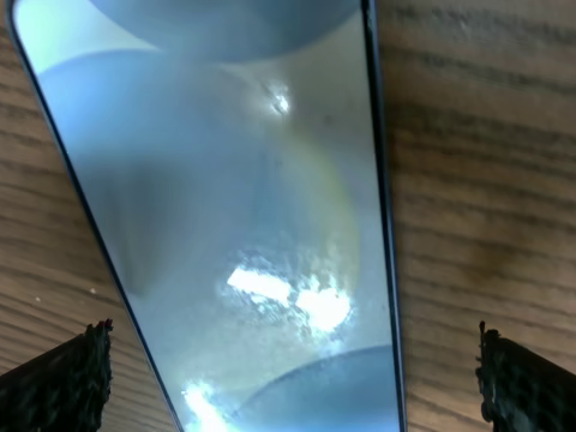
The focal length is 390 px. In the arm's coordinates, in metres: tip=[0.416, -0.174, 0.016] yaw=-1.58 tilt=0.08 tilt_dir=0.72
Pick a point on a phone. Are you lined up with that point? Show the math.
Phone: pixel (210, 96)
Going straight down, the gripper lands at: (297, 319)
Gap right in the image ≈ -0.020 m
Gap up in the image ≈ 0.059 m
Image right, in the arm's axes = (cos(yaw), sin(yaw)) = (cos(-1.58), sin(-1.58)) = (-0.009, -1.000)
Image up, in the arm's axes = (-sin(yaw), cos(yaw)) = (1.000, -0.009)
Move = gap right × image right + gap up × image up = -0.020 × (-0.009, -1.000) + 0.059 × (1.000, -0.009) = (0.059, 0.019) m
New position = tip + move = (0.416, -0.174) + (0.059, 0.019) = (0.475, -0.155) m
Length of the move = √(0.059² + 0.019²) = 0.062 m
Lined up (within 0.02 m)? 0.062 ≥ 0.02, so no
